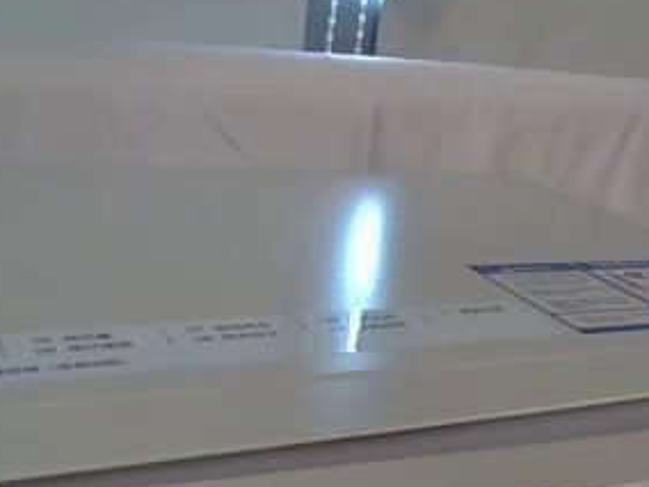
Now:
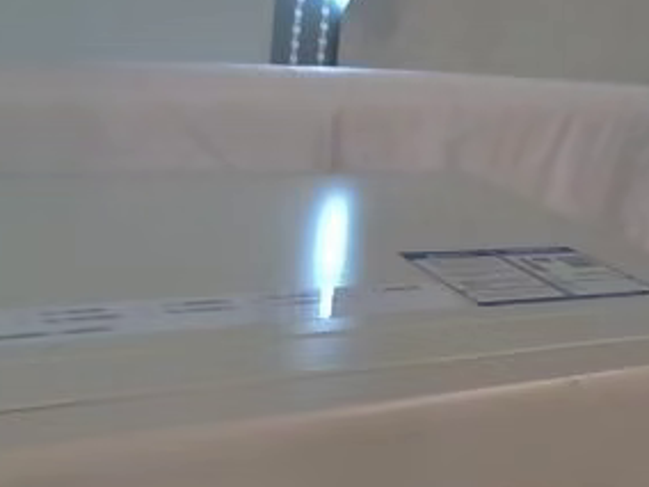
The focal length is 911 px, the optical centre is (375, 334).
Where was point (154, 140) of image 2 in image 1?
[176, 135]
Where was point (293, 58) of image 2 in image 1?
[328, 48]
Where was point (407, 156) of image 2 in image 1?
[457, 158]
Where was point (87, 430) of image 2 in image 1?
out of view
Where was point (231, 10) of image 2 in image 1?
[262, 0]
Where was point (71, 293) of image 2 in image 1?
[71, 313]
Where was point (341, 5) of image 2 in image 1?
out of view
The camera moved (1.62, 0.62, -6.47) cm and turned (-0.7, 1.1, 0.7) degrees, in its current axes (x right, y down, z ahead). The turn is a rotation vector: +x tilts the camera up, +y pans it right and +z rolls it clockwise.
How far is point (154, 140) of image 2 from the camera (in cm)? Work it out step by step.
Same point in image 1: (176, 135)
Lens distortion: small
Without the rotation = (176, 135) rotated by (0.7, -1.1, -0.7) degrees = (155, 125)
Shift in y = 125 - 140 = -15 px
Pixels from centre = 125 - 334 = -209 px
Depth = (focal length · move down - pixels from centre · move ahead) / shift = (911 · 0.62 - (-209) · (-6.47)) / (-15) = (564.82 - 1352.23) / (-15) = -787.41 / (-15) = 52.5 cm
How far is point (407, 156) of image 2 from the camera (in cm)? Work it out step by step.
Same point in image 1: (457, 158)
Lens distortion: small
Without the rotation = (457, 158) rotated by (0.7, -1.1, -0.7) degrees = (437, 146)
Shift in x = 437 - 407 = 30 px
Pixels from centre = 437 - 375 = 62 px
Depth = (focal length · move right - pixels from centre · move ahead) / shift = (911 · 1.62 - 62 · (-6.47)) / 30 = (1475.82 - (-401.14)) / 30 = 1876.96 / 30 = 62.6 cm
